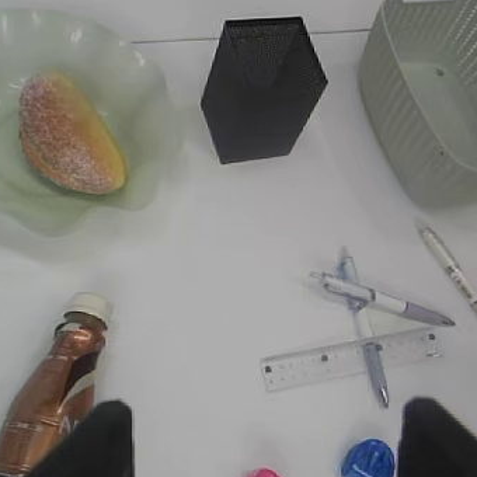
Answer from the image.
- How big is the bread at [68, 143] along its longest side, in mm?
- About 106 millimetres.
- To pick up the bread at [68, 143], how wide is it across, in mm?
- The bread at [68, 143]: about 66 millimetres.
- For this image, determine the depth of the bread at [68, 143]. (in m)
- I'd say 0.540 metres.
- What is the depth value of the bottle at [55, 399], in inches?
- I'd say 18.3 inches.
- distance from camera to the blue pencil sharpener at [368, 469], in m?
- About 0.541 metres.
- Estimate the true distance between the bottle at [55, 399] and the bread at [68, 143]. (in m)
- The distance is about 0.200 metres.
